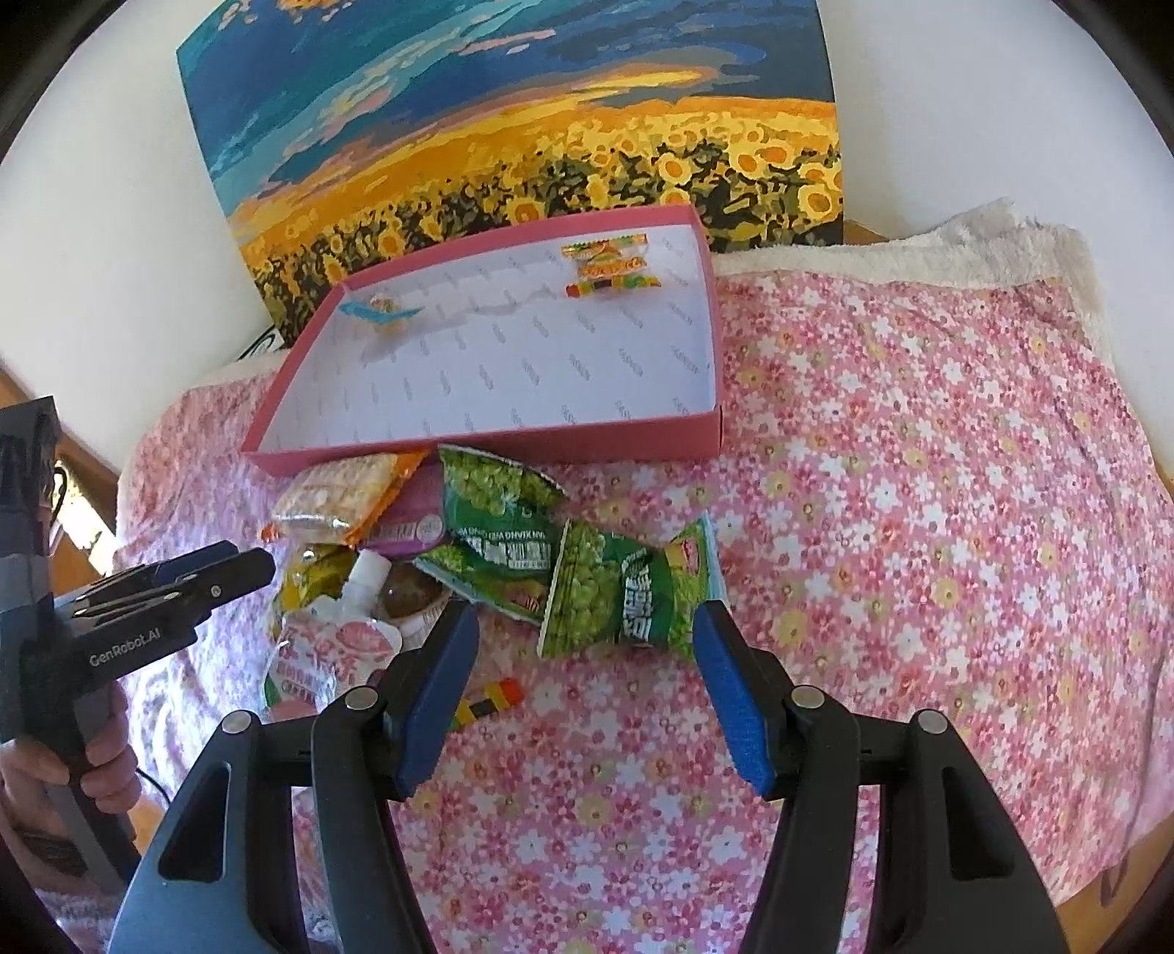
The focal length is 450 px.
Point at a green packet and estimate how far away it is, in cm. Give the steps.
Position in the image: (617, 588)
Opposite edges: (552, 584), (724, 585)
Apparent size = √((724 − 552)² + (585 − 584)²) = 172 px
Actual size ≈ 6.1 cm
Distance = focal length × actual size / apparent size = 450 × 6.1 / 172 = 16.0 cm
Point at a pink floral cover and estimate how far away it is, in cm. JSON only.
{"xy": [935, 498], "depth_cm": 15.0}
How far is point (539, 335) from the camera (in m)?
0.244
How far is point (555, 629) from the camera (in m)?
0.151
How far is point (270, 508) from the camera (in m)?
0.242
